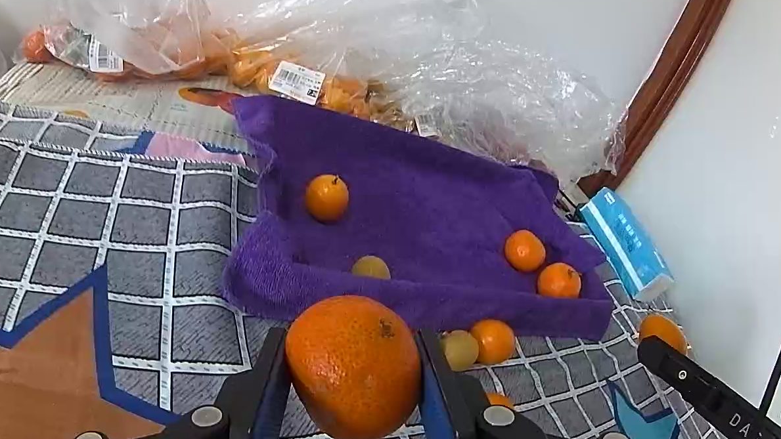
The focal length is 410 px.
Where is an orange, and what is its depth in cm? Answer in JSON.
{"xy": [352, 357], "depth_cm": 9.3}
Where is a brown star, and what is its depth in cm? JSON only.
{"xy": [27, 422], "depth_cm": 11.7}
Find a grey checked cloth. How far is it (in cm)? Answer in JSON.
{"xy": [9, 203], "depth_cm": 18.8}
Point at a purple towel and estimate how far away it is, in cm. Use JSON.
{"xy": [436, 209], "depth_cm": 37.3}
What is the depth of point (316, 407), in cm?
9.4
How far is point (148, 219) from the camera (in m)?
0.230
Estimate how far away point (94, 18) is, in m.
0.226
